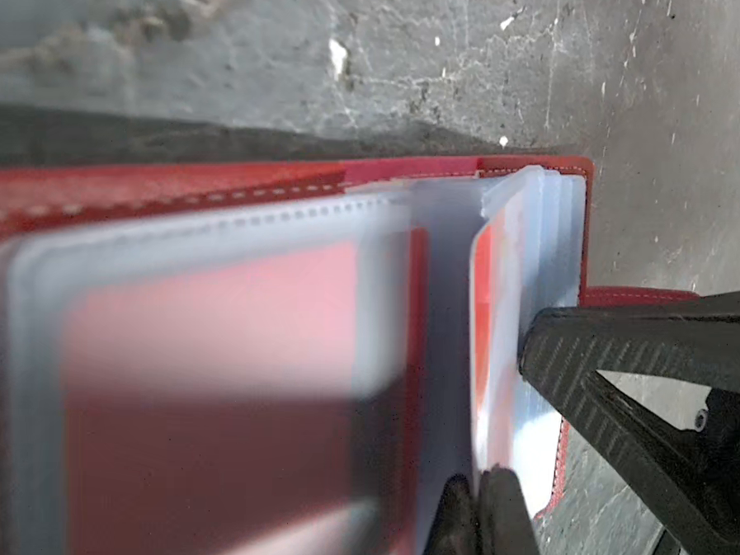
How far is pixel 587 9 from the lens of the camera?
14.8 cm

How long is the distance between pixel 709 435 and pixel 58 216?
154mm

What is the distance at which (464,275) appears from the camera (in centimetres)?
9.9

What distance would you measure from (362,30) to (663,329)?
9.2 cm

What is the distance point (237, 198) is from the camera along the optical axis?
2.80 inches

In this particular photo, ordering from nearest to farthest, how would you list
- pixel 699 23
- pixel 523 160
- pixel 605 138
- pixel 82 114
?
1. pixel 82 114
2. pixel 523 160
3. pixel 605 138
4. pixel 699 23

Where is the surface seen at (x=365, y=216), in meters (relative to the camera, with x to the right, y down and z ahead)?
(0.000, -0.009, 0.084)

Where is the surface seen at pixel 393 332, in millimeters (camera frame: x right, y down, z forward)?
(5, 8, 93)

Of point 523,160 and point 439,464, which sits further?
point 523,160

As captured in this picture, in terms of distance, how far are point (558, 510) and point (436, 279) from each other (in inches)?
5.67

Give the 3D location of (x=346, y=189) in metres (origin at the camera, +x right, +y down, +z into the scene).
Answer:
(-0.003, -0.013, 0.084)

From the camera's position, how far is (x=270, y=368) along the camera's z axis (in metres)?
0.077

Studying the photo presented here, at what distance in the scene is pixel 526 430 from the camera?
0.145 metres

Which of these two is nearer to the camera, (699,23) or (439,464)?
(439,464)

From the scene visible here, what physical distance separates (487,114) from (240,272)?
7.2 centimetres

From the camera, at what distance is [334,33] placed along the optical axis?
86 mm

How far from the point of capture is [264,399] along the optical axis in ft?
0.254

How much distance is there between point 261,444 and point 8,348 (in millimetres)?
31

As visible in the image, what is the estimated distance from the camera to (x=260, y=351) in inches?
2.97

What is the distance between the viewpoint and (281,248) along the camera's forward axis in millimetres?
74

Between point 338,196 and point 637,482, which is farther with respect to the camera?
point 637,482

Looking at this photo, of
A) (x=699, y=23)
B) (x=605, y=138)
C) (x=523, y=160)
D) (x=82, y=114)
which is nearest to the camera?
(x=82, y=114)

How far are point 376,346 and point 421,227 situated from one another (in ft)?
0.064
